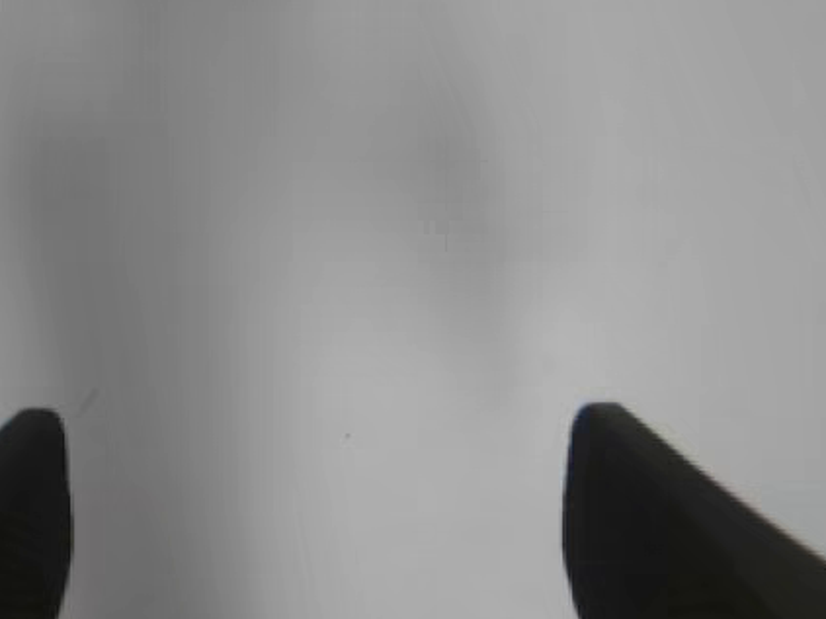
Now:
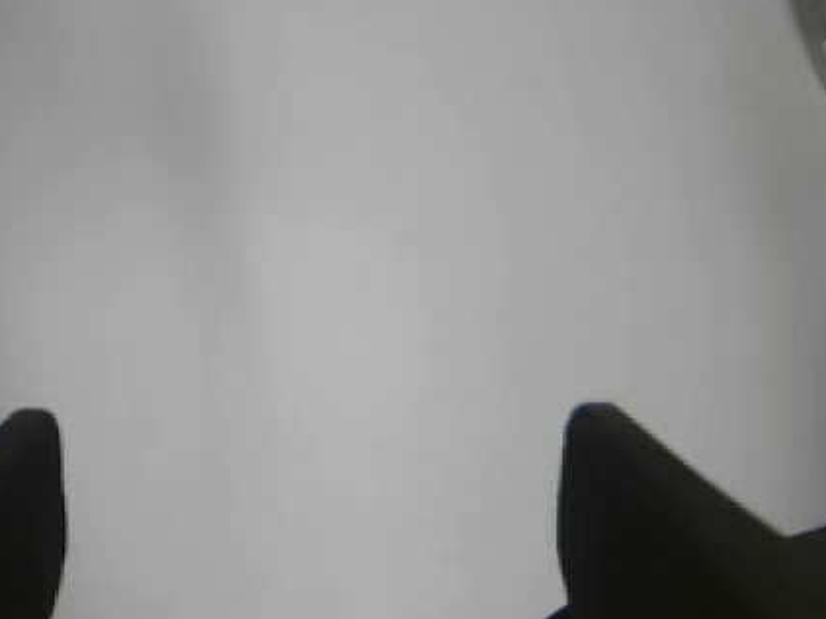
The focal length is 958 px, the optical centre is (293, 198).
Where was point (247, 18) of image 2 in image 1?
[579, 288]
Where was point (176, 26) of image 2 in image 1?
[481, 293]
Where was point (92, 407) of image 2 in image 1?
out of view
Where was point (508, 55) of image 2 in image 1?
out of view
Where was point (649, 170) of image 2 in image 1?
out of view
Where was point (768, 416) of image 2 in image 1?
out of view
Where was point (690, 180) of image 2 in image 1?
out of view
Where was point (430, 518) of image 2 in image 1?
out of view
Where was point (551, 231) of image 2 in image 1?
out of view
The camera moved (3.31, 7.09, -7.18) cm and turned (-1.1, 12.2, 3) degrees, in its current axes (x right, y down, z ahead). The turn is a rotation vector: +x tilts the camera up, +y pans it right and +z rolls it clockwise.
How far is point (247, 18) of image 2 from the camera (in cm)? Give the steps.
In image 1: (579, 288)
Lens distortion: small
Without the rotation = (579, 288) rotated by (1.1, -12.2, -3) degrees = (371, 257)
Parallax in y = 257 - 18 = 239 px
Pixels from centre = 257 - 198 = 59 px
Depth = (focal length * move down - pixels from centre * move ahead) / parallax = (958 * 7.09 - 59 * (-7.18)) / 239 = (6792.22 - (-423.62)) / 239 = 7215.84 / 239 = 30.2 cm
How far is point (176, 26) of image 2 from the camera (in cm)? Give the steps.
In image 1: (481, 293)
Lens distortion: small
Without the rotation = (481, 293) rotated by (1.1, -12.2, -3) degrees = (279, 268)
Parallax in y = 268 - 26 = 242 px
Pixels from centre = 268 - 198 = 70 px
Depth = (focal length * move down - pixels from centre * move ahead) / parallax = (958 * 7.09 - 70 * (-7.18)) / 242 = (6792.22 - (-502.6)) / 242 = 7294.82 / 242 = 30.1 cm
